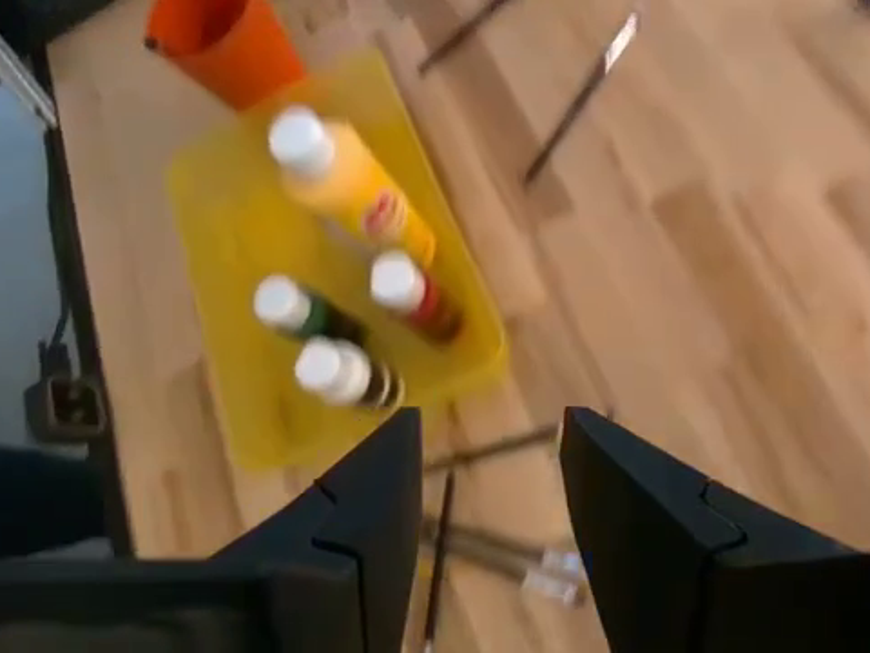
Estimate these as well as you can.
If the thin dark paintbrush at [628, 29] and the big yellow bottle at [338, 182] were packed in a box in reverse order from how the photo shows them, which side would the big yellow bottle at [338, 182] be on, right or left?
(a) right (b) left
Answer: (a) right
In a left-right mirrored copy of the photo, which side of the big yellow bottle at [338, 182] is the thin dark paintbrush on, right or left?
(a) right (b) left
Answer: (b) left
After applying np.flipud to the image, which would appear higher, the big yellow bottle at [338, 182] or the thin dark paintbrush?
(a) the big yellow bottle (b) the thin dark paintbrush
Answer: (a) the big yellow bottle
